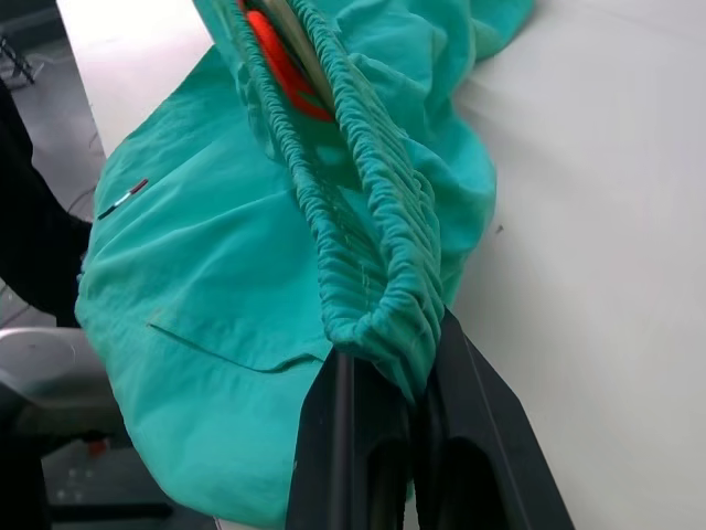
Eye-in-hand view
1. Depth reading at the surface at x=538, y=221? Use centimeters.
19.9
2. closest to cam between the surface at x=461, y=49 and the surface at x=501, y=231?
surface at x=501, y=231
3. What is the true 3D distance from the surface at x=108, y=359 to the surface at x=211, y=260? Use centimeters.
4.9
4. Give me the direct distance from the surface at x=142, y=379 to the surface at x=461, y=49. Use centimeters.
21.5
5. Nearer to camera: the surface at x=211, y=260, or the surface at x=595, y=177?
surface at x=211, y=260
